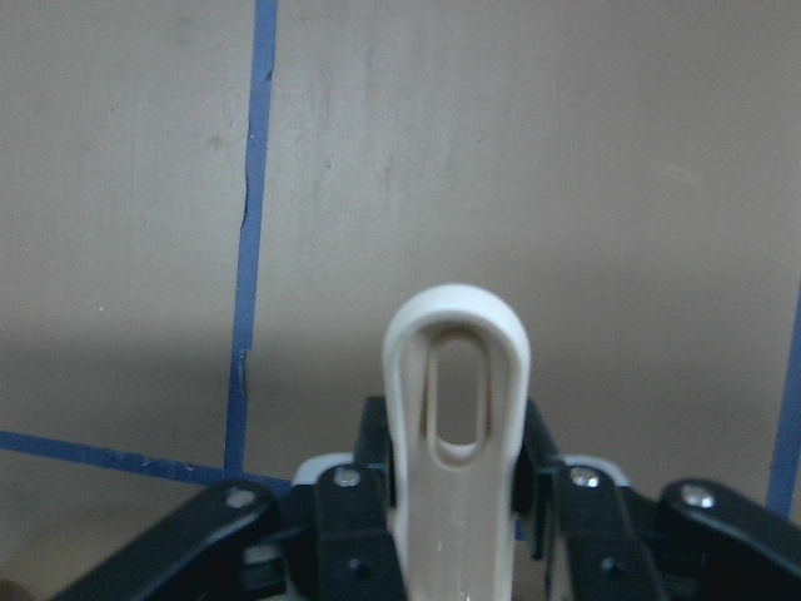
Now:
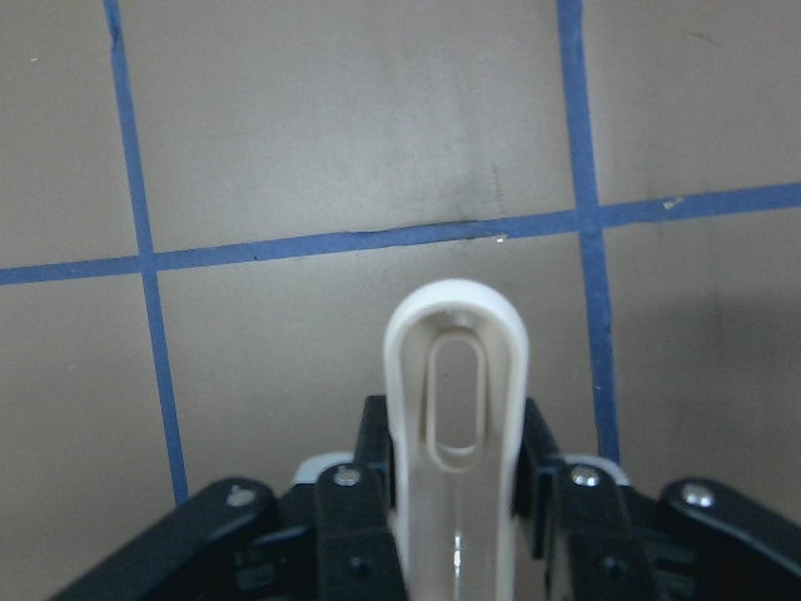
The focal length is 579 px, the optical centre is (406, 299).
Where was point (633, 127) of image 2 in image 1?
out of view
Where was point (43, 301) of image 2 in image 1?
out of view
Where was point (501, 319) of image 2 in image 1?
moved
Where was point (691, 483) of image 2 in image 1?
on the gripper
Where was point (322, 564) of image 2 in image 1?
on the gripper
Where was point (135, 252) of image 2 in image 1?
out of view
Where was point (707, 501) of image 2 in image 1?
on the gripper
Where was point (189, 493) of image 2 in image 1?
out of view
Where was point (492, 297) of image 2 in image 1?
moved
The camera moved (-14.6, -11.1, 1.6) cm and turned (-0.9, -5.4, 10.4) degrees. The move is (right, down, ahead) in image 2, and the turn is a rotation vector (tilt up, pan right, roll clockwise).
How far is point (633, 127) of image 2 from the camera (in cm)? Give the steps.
Match in image 1: out of view, so can't triangulate
Depth by eye: about 25.3 cm
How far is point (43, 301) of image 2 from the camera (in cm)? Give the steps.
Match in image 1: out of view, so can't triangulate
Depth by eye: about 34.5 cm
